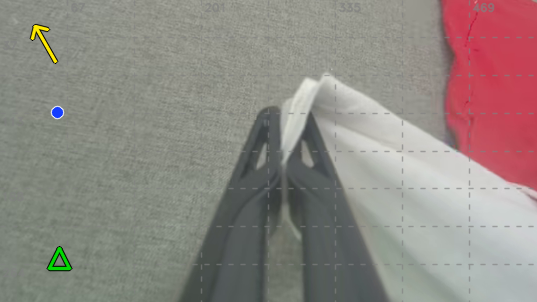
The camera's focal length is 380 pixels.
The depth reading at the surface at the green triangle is 5.9in.
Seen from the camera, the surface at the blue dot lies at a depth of 6.9in.
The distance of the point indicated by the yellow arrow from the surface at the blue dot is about 2.3in.
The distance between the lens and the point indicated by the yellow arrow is 7.8in.
